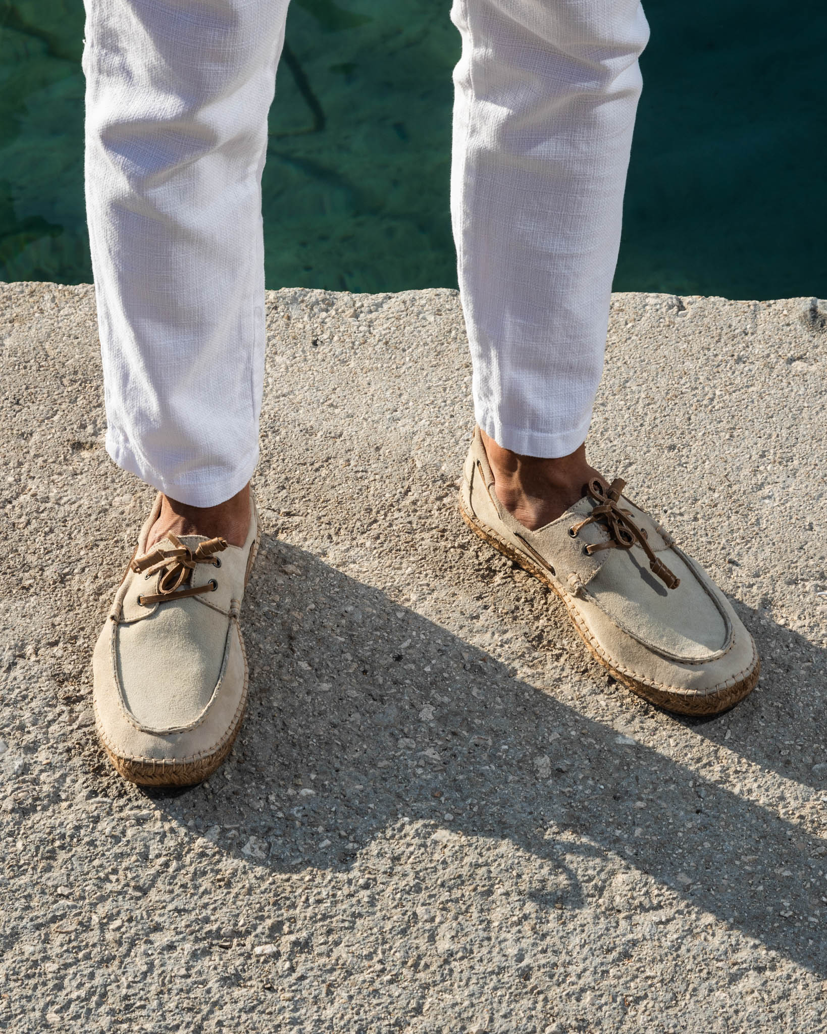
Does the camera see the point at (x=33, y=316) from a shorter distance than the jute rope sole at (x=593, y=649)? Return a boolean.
False
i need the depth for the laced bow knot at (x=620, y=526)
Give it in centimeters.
~107.7 centimeters
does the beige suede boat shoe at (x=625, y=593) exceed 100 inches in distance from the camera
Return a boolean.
False
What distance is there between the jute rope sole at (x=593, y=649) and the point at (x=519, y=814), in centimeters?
~14.0 centimeters
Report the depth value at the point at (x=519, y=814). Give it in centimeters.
~100.2 centimeters
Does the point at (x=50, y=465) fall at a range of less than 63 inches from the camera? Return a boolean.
True
